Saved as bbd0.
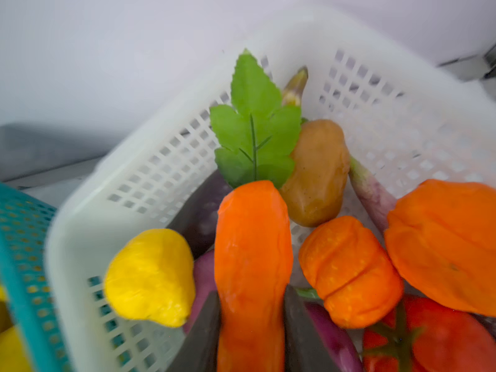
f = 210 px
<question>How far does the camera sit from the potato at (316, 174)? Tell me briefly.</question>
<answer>Close to 16.3 centimeters.</answer>
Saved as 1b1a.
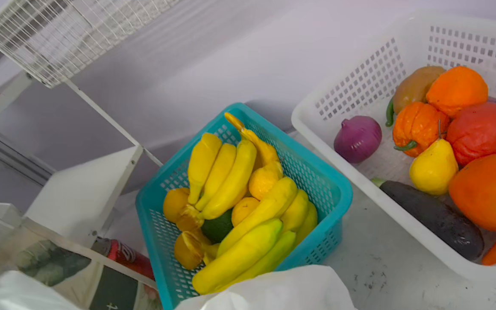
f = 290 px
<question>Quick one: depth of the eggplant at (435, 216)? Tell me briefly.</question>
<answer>About 29.6 centimeters.</answer>
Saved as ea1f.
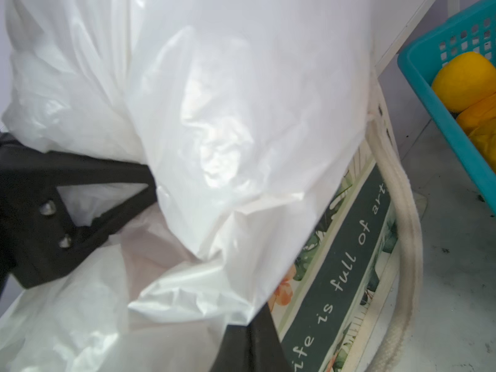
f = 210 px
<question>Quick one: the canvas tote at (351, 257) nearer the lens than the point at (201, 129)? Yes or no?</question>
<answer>No</answer>
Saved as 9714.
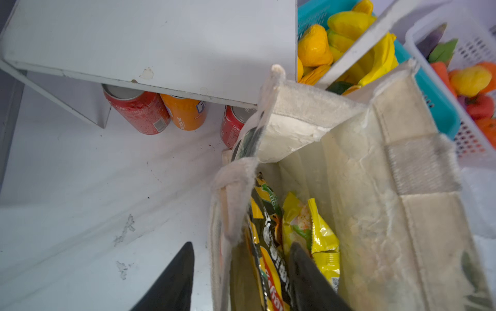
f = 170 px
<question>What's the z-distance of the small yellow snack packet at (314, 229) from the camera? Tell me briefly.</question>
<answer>Roughly 18.4 centimeters from the viewpoint.</answer>
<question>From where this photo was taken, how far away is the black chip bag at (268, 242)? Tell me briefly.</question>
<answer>Roughly 19.8 centimeters from the viewpoint.</answer>
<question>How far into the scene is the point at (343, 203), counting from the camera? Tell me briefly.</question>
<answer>Looks like 18.0 centimeters.</answer>
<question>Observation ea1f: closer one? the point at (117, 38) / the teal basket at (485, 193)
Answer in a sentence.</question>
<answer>The point at (117, 38) is closer to the camera.</answer>
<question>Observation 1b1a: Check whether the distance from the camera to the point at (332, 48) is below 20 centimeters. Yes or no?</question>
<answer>No</answer>
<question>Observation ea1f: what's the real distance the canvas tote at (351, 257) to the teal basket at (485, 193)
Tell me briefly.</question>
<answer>Approximately 11.1 centimeters.</answer>
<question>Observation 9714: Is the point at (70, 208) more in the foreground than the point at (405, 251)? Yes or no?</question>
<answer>No</answer>
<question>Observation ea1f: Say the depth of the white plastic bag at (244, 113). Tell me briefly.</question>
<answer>Somewhere near 5.6 centimeters.</answer>
